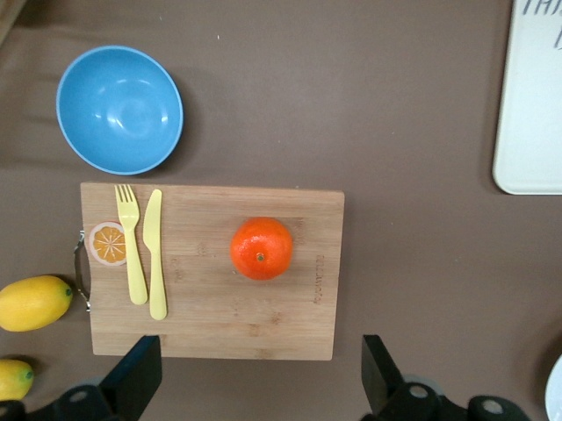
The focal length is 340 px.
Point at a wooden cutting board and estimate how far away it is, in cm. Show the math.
Location: (225, 315)
Edges: (90, 268), (337, 276)
Size in pixels = √((337 - 90)² + (276 - 268)²) = 247 px
Actual size ≈ 32.4 cm
Depth = focal length · actual size / size in pixels = 340 · 32.4 / 247 = 44.6 cm
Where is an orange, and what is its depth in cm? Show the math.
Location: (262, 241)
Edges: (261, 217), (261, 280)
Size in pixels = 280 - 217 = 63 px
Actual size ≈ 7.4 cm
Depth = focal length · actual size / size in pixels = 340 · 7.4 / 63 = 39.9 cm
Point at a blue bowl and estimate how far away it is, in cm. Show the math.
Location: (119, 110)
Edges: (76, 152), (162, 67)
Size in pixels = √((162 - 76)² + (152 - 67)²) = 121 px
Actual size ≈ 13.5 cm
Depth = focal length · actual size / size in pixels = 340 · 13.5 / 121 = 37.9 cm
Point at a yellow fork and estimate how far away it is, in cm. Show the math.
Location: (127, 206)
Edges: (125, 185), (140, 303)
Size in pixels = √((140 - 125)² + (303 - 185)²) = 119 px
Actual size ≈ 15.6 cm
Depth = focal length · actual size / size in pixels = 340 · 15.6 / 119 = 44.6 cm
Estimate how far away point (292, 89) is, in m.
0.42
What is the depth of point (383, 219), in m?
0.45
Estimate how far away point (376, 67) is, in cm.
41.9
